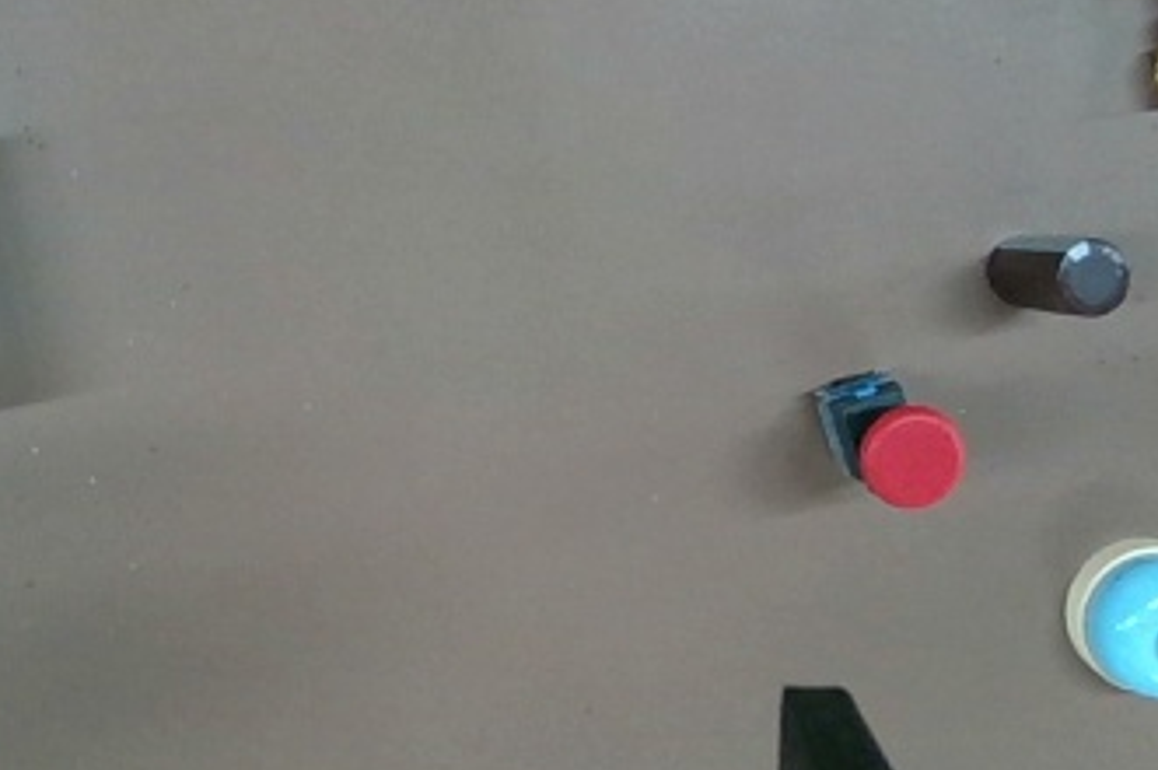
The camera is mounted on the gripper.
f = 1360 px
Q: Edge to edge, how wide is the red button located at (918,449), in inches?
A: Probably around 1.5 inches.
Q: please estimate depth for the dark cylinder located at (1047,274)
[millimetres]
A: Roughly 522 millimetres from the viewpoint.
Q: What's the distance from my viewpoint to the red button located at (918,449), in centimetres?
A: The camera is 50.2 centimetres from the red button located at (918,449).
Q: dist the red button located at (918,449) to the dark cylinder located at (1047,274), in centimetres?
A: The distance is about 8.8 centimetres.
